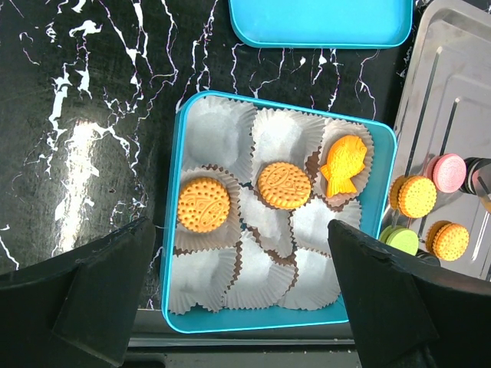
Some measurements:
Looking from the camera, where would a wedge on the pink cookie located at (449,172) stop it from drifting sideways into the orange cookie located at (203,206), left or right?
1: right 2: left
2
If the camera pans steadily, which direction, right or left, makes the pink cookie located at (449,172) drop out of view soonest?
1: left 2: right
1
